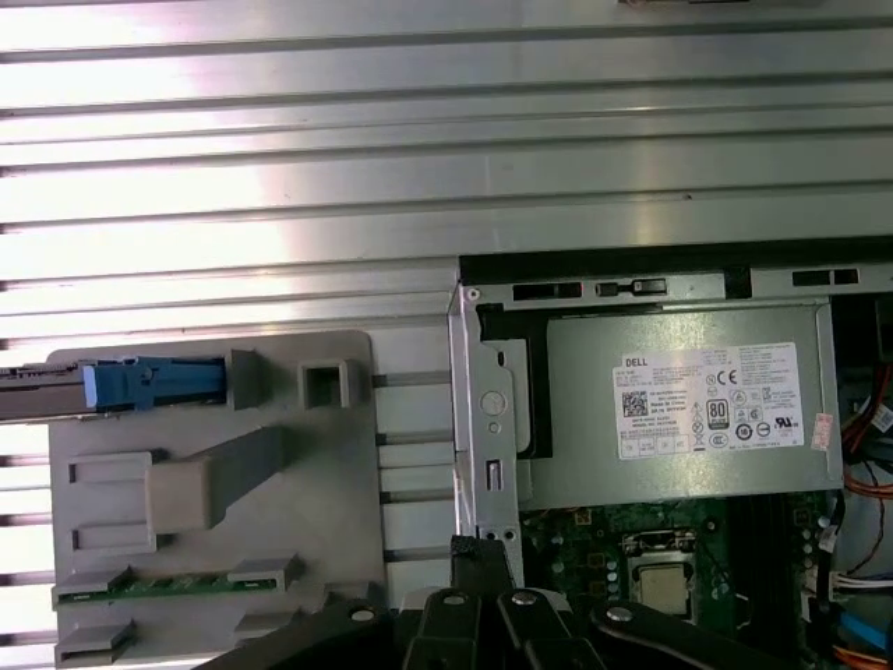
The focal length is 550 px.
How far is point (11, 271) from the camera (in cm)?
37.6
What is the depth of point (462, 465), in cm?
32.3
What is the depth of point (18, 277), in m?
0.376
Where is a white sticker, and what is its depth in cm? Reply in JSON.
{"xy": [730, 398], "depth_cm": 22.3}
